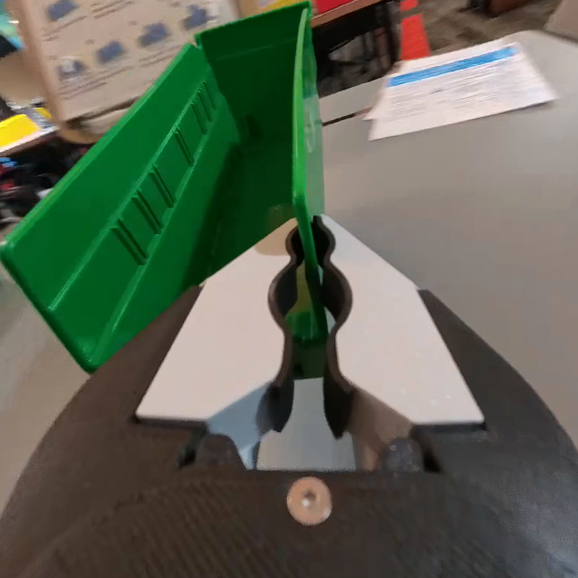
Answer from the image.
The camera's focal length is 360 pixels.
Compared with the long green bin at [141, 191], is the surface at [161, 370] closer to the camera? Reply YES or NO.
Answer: YES
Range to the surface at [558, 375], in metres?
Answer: approx. 0.192 m
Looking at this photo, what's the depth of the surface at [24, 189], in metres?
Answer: approx. 0.773 m
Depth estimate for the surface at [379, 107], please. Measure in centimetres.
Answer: approx. 56.2 cm
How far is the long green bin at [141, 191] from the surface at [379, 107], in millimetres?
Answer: approx. 506 mm
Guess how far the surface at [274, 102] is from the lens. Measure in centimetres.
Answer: approx. 32.4 cm
